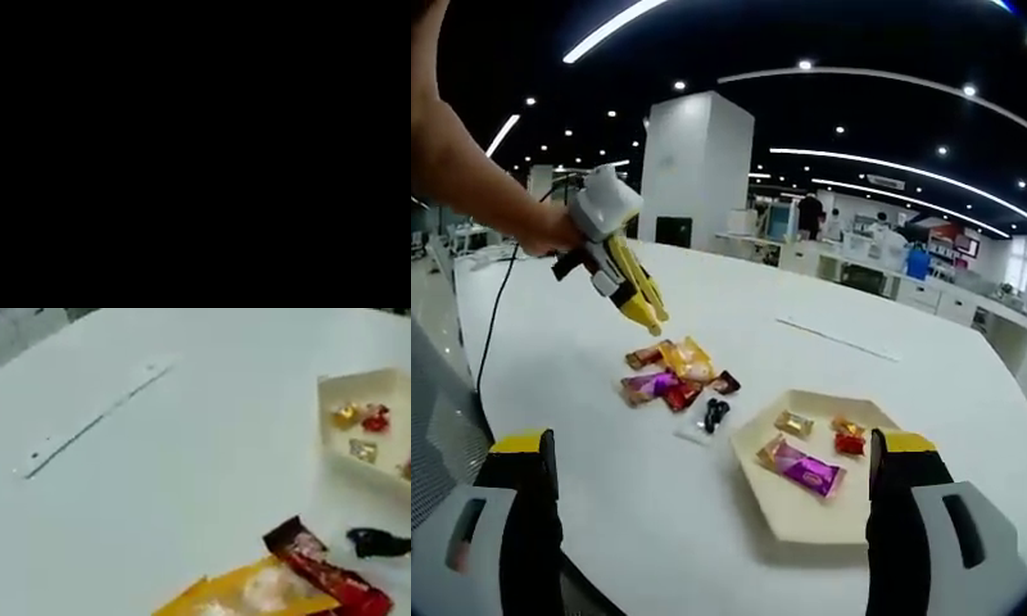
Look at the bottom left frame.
Question: So how far away from us is the yellow wrapped pastry pack at [233, 602] in this picture? I need it in cm.
Answer: 18.8 centimeters

Question: Which is nearer to us in this shot, the surface at [376, 524] or the dark red bar wrapper at [329, 581]?
Answer: the dark red bar wrapper at [329, 581]

Question: Along the viewing direction, how far away is the surface at [44, 342]? I need it in cm.
Answer: 85.1 centimeters

Question: depth of the surface at [310, 600]
I need it in cm.
Answer: 17.1 centimeters

Question: Which is the closer of the two, the surface at [48, 526] or the surface at [175, 405]?
Answer: the surface at [48, 526]

Question: Between the surface at [49, 369] and the surface at [310, 569], which is at greater depth?
Answer: the surface at [49, 369]

